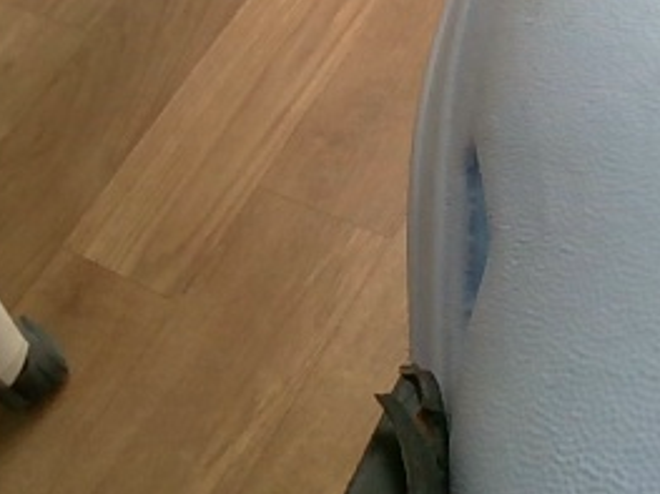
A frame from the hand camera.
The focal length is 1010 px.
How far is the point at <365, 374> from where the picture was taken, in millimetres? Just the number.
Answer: 603
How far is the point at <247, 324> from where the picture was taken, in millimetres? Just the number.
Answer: 640
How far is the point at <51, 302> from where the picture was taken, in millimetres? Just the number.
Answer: 686
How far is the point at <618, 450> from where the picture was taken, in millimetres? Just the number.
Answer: 63
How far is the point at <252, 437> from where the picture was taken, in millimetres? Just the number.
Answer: 602
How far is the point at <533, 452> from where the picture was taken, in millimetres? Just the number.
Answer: 67
